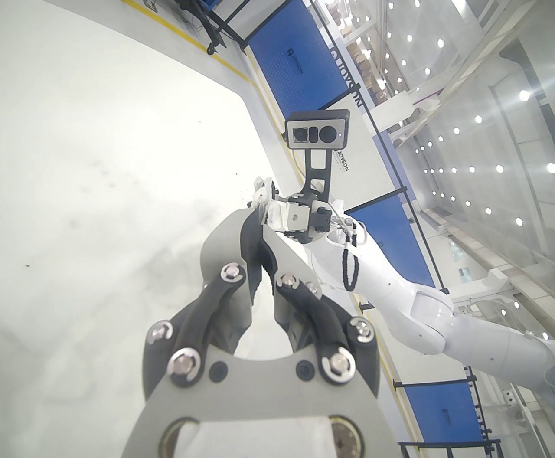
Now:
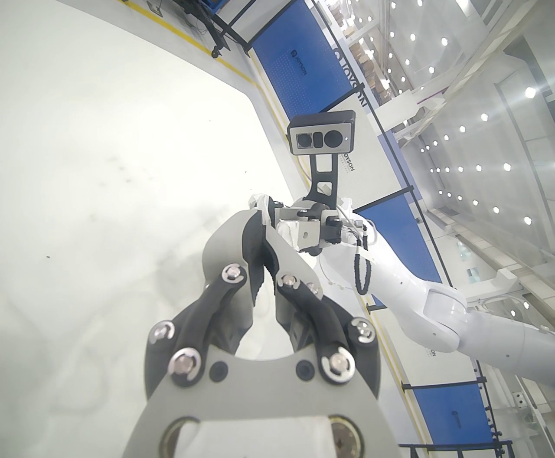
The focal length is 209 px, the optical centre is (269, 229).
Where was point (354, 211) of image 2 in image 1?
[345, 211]
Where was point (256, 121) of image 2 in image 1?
[250, 121]
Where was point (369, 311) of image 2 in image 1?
[362, 310]
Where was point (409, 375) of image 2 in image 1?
[401, 373]
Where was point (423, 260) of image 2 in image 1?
[415, 260]
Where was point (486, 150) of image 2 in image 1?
[479, 152]
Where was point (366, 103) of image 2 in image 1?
[361, 103]
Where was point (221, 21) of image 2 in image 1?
[217, 18]
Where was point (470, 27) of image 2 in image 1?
[466, 30]
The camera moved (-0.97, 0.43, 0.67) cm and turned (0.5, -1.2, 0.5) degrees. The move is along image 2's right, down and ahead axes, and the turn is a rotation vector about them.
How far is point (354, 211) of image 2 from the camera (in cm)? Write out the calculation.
Same point in image 1: (345, 211)
Lens distortion: small
With the camera's turn undone = (345, 211) rotated by (-0.5, 1.2, -0.5) degrees = (350, 212)
Shift in x = 350 - 354 = -4 px, too small to triangulate
Estimated depth: about 293.3 cm
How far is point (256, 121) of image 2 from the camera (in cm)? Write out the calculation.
Same point in image 1: (250, 121)
Lens distortion: small
With the camera's turn undone = (250, 121) rotated by (-0.5, 1.2, -0.5) degrees = (254, 124)
Shift in y = 124 - 121 = 3 px, too small to triangulate
Estimated depth: about 66.0 cm
